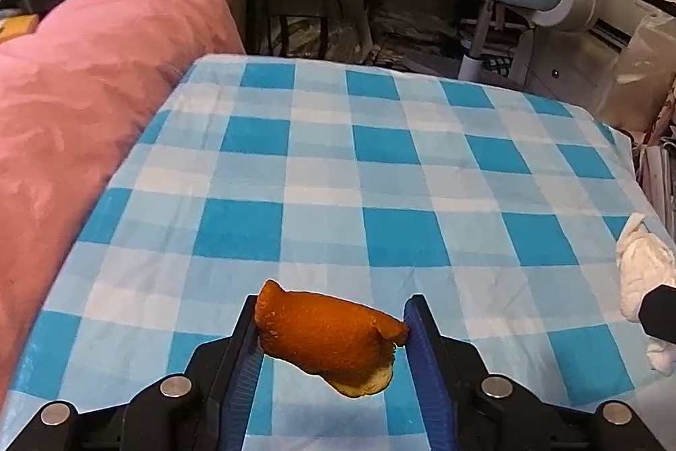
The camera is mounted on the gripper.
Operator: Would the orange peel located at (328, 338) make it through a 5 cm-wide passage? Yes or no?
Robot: yes
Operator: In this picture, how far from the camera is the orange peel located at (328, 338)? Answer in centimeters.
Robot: Approximately 10.5 cm.
